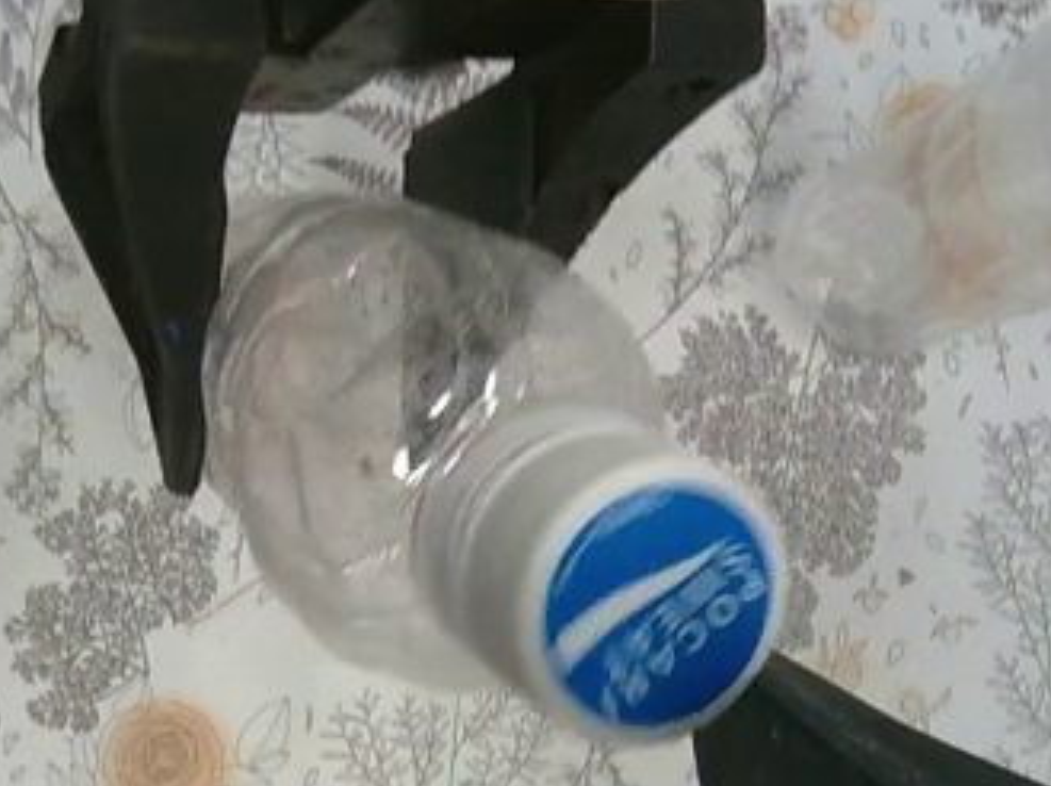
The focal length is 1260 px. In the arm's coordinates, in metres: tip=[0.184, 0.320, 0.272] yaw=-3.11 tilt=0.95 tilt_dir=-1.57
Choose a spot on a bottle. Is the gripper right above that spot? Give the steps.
Bottle: pixel (445, 464)
Spot straight below the gripper: (327, 650)
Offset right in the image ≈ 0.013 m
Offset up in the image ≈ 0.022 m
Image right, in the arm's axes = (cos(yaw), sin(yaw)) = (cos(-3.11), sin(-3.11)) = (-1.000, -0.032)
Image up, in the arm's axes = (-sin(yaw), cos(yaw)) = (0.032, -1.000)
Move = offset right × image right + offset up × image up = 0.013 × (-1.000, -0.032) + 0.022 × (0.032, -1.000) = (-0.012, -0.022) m
Target = tip + move = (0.184, 0.320) + (-0.012, -0.022) = (0.172, 0.298) m
Length of the move = √((-0.012)² + (-0.022)²) = 0.025 m
Lined up (within 0.02 m)? 0.025 ≥ 0.02, so no
